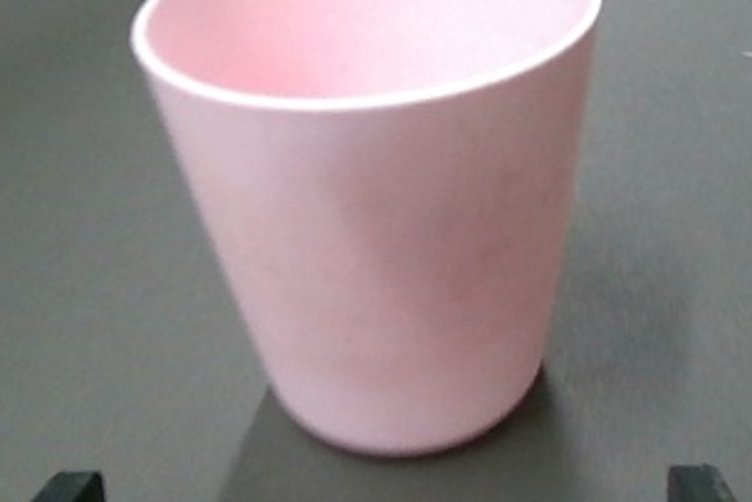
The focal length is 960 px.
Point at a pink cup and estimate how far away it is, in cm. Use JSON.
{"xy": [350, 233], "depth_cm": 14.2}
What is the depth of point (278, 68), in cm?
18.6
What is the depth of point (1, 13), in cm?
37.8
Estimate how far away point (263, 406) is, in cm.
19.4
